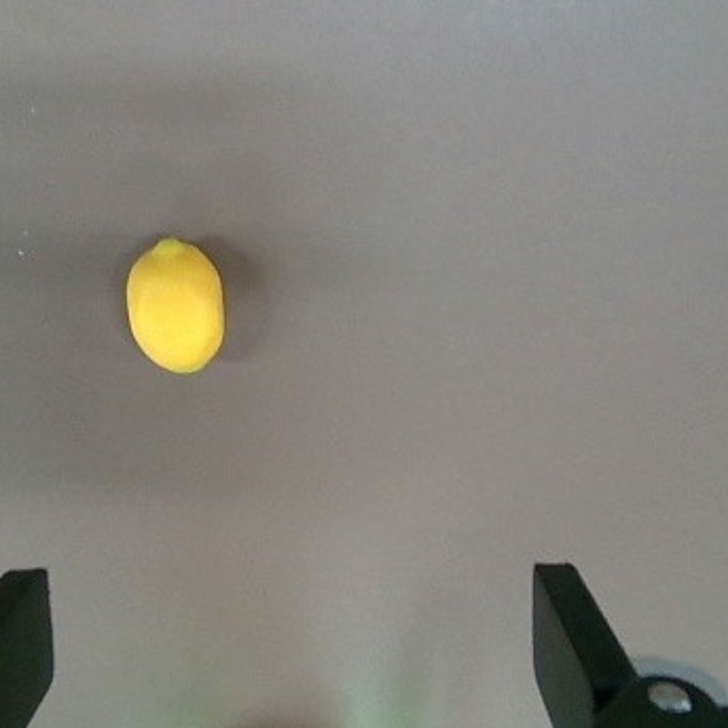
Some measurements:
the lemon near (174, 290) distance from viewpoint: 521 millimeters.
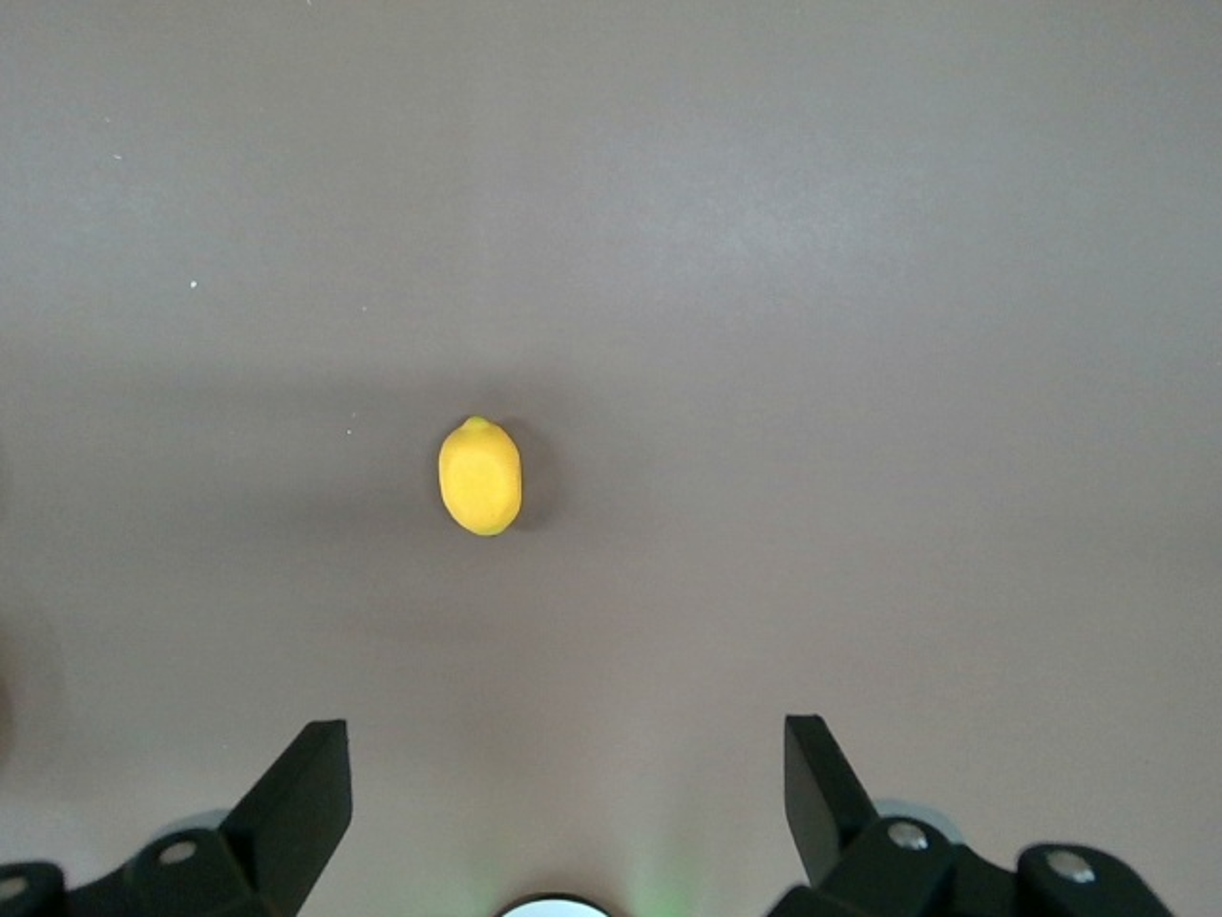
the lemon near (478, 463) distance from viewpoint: 545 millimeters.
